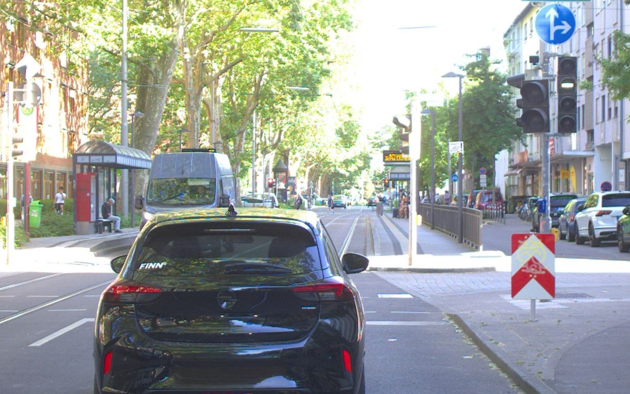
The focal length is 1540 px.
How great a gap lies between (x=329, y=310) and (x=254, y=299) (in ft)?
1.48

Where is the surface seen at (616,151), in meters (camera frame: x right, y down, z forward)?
(15.52, -2.33, 79.43)

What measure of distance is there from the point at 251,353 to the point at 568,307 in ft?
41.1

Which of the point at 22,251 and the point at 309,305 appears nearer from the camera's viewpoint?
the point at 309,305

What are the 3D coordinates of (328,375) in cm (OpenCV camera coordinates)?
(8, 104, 903)

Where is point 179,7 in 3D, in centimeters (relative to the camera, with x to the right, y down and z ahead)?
(-563, -779, 6412)

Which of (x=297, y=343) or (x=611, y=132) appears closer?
(x=297, y=343)

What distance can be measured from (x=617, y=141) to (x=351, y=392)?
2704 inches

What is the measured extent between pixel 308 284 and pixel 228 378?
0.72 meters

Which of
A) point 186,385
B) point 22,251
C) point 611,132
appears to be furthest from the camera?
point 611,132

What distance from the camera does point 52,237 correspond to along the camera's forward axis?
44.4 m

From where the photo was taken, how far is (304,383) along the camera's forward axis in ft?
29.3

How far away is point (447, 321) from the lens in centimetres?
1913

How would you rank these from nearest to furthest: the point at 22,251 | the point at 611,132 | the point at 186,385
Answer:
the point at 186,385 → the point at 22,251 → the point at 611,132

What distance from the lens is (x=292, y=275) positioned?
9191 millimetres

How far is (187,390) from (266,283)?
0.79 meters

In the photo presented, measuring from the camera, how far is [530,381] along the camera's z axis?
12524mm

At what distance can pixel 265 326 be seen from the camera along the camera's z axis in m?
9.05

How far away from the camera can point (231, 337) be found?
29.6 ft

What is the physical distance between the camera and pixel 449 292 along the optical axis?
80.4 ft

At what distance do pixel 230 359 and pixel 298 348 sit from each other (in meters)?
0.40

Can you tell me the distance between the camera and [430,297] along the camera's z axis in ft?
77.4

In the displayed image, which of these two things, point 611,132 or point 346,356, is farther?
point 611,132
